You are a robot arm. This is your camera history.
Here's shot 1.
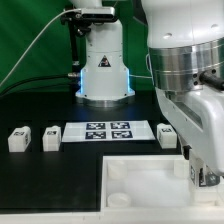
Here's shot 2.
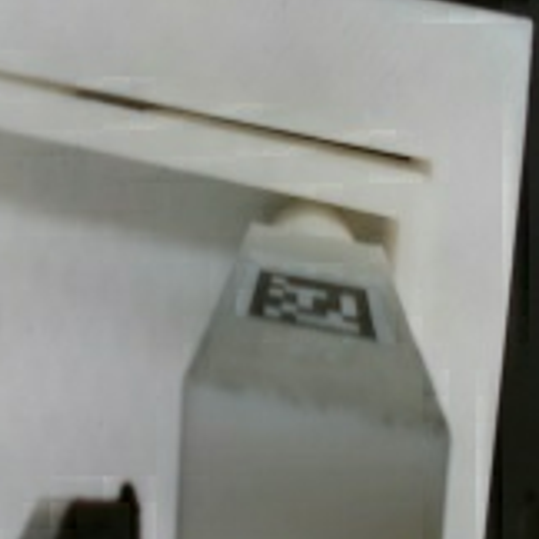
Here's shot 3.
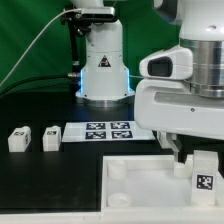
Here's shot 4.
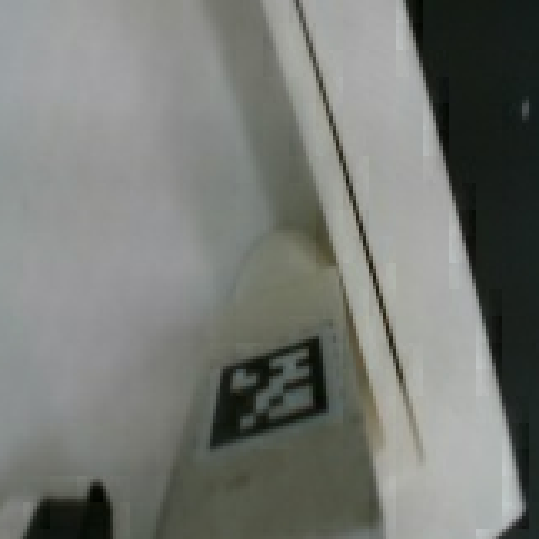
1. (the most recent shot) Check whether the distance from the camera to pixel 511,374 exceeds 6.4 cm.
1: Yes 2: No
1
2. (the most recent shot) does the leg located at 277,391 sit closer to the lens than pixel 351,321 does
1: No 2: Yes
2
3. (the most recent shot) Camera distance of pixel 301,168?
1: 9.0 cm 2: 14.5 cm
2
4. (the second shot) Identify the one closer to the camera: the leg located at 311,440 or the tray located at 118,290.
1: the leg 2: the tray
1
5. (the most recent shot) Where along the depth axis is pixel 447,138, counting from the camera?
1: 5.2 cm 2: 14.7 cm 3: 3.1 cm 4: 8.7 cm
2
